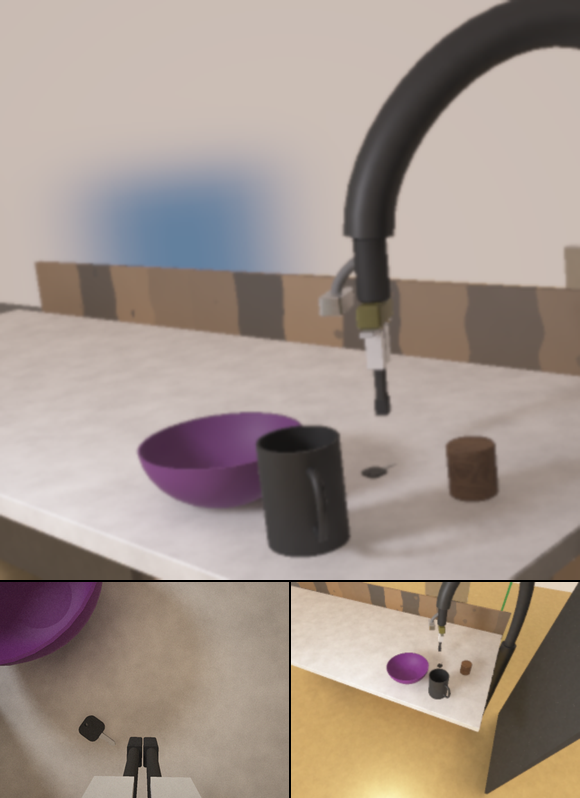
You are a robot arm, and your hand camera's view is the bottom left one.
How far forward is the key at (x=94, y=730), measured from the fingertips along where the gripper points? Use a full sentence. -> Along where the gripper points, the separation between its tips and the key at (x=94, y=730) is 51 mm.
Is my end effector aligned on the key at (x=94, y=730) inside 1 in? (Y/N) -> N
